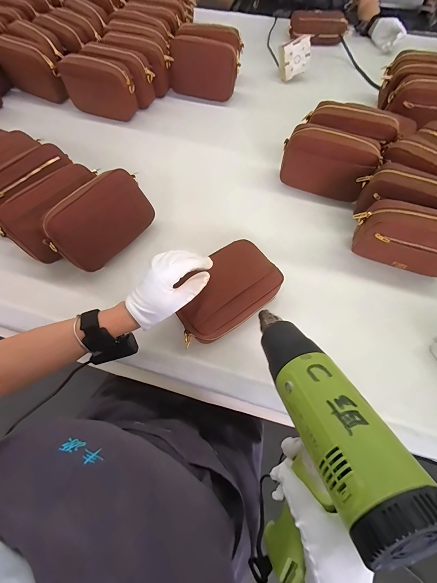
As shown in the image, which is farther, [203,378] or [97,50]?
[97,50]

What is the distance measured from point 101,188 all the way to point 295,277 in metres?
0.415

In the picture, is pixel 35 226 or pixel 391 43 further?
pixel 391 43

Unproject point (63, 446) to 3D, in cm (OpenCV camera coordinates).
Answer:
(-13.4, 13.4, 22.7)

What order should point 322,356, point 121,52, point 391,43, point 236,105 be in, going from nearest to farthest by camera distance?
1. point 322,356
2. point 121,52
3. point 236,105
4. point 391,43

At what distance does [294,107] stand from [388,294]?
62.0 cm

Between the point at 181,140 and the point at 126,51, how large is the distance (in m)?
0.263

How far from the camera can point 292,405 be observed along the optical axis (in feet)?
0.818

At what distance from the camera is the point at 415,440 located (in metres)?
0.409

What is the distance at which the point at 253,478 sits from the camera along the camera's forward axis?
1.701 ft

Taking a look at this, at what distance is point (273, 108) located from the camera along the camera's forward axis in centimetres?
78.5

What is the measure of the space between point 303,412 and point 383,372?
0.305 m

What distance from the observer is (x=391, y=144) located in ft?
1.788

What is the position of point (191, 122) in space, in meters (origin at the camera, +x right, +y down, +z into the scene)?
(-0.075, -0.471, 0.735)

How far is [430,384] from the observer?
1.418ft

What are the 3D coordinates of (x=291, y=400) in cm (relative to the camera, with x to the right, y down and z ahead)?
(7.0, 10.5, 25.3)

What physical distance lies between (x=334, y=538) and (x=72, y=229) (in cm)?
52.9

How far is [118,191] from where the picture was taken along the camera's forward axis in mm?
492

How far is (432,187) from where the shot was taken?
1.525 ft

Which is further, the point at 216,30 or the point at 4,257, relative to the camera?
the point at 216,30

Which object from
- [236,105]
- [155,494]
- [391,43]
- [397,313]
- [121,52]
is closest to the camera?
[155,494]

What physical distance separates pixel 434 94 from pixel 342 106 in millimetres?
222

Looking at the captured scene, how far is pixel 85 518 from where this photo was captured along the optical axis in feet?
0.610
